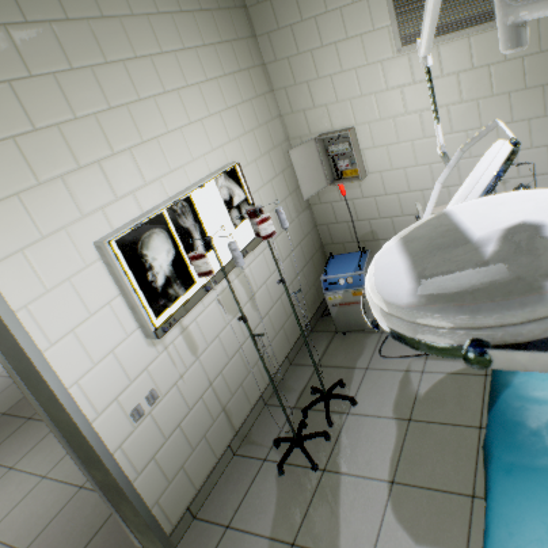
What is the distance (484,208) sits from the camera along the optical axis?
1.03 metres

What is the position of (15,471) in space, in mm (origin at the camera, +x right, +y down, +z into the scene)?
(-2259, 1737, 4401)

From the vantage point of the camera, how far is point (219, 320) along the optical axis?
3.48 meters

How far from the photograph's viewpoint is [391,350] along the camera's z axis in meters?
3.90

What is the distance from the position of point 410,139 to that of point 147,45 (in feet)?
7.51

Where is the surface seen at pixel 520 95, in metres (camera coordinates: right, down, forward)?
(2.00, -1.45, 3.19)

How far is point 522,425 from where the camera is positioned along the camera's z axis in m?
1.82

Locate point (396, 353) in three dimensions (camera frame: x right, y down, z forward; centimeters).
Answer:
(112, 70, 384)

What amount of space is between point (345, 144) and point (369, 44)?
36.0 inches

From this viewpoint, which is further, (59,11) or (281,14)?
(281,14)

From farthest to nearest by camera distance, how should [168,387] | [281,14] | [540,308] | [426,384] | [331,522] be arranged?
1. [281,14]
2. [426,384]
3. [168,387]
4. [331,522]
5. [540,308]

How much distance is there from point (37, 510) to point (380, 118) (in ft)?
14.2

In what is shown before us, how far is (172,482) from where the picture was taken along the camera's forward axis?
3.08 meters

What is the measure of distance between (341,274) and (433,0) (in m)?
2.68

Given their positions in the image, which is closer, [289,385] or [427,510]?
[427,510]

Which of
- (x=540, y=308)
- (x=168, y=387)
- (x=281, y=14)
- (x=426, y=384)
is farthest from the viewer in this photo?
(x=281, y=14)

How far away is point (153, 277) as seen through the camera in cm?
286

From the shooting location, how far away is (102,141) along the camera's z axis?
2.70 m

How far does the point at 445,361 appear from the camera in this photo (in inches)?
139

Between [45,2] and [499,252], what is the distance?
8.95ft

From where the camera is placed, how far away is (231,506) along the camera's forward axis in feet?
10.4

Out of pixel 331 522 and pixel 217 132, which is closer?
pixel 331 522

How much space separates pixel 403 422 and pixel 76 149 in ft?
9.17
